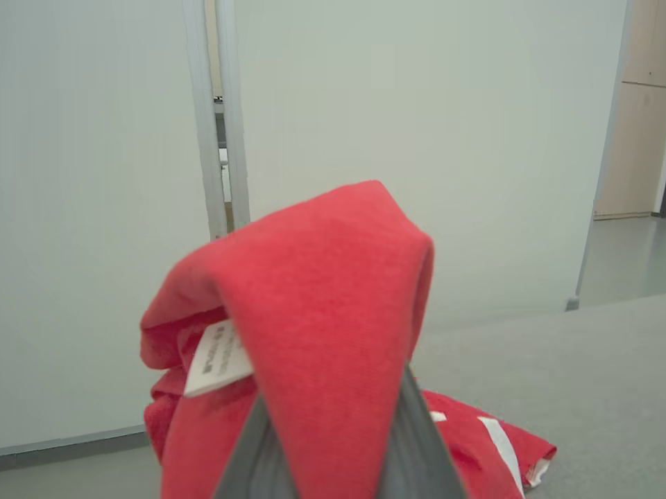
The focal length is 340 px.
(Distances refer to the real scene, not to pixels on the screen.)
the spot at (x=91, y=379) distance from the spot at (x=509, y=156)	108.6 cm
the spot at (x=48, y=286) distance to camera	63.8 cm
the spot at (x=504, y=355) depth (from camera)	52.3 cm
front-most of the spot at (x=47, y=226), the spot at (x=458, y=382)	The spot at (x=458, y=382)
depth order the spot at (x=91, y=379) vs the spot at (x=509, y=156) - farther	The spot at (x=509, y=156)
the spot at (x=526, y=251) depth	93.5 cm
